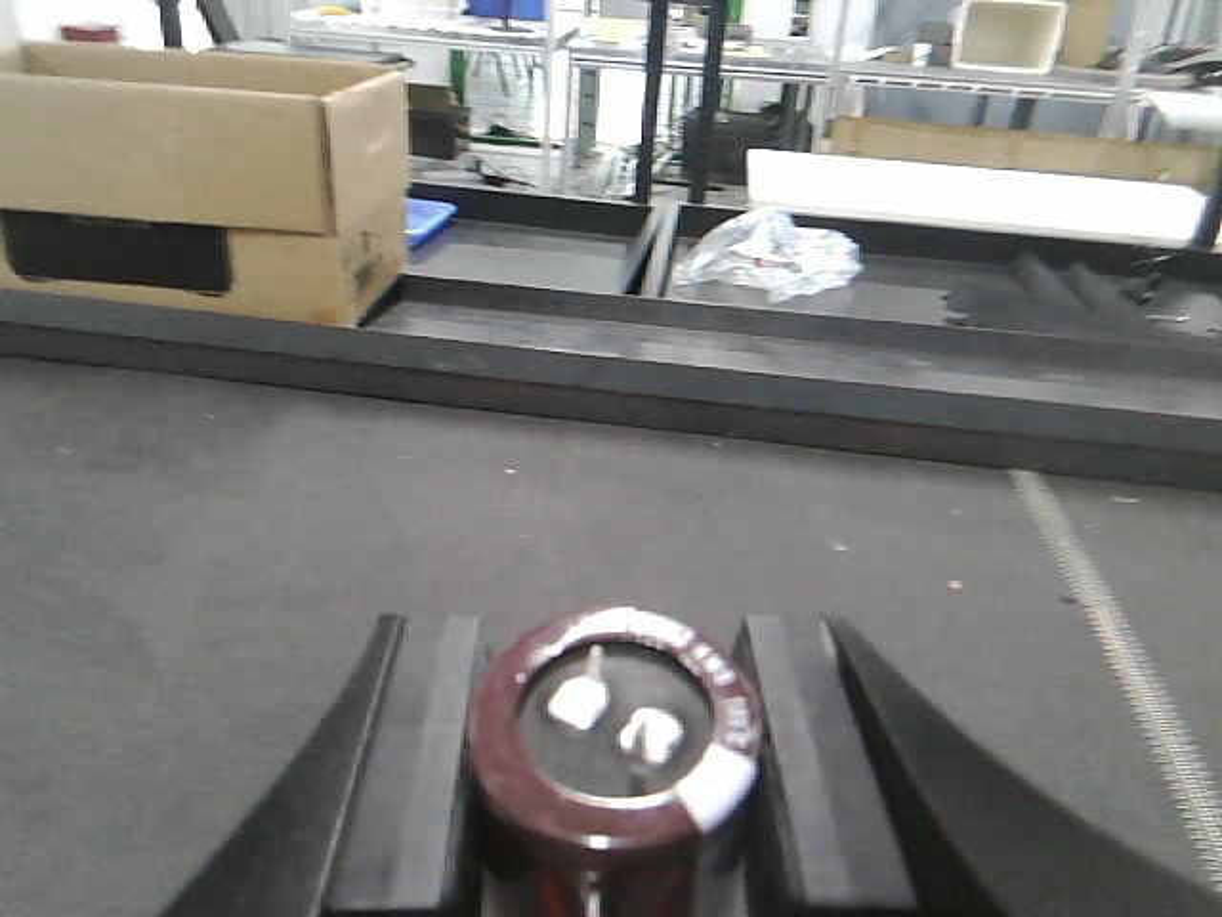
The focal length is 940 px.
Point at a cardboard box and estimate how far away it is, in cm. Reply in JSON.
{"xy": [191, 163], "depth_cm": 93.3}
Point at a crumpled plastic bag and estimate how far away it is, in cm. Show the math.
Position in the image: (766, 251)
Endpoints: (699, 242), (859, 267)
Size in the image = √((859 - 699)² + (267 - 242)²) = 162 px
True size ≈ 28.7 cm
Depth = focal length · true size / size in the image = 940 · 28.7 / 162 = 166.5 cm
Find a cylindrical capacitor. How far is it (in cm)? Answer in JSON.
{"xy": [617, 738], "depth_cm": 9.4}
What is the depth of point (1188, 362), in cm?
116.2
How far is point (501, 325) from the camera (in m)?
1.182
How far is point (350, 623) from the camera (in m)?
0.685
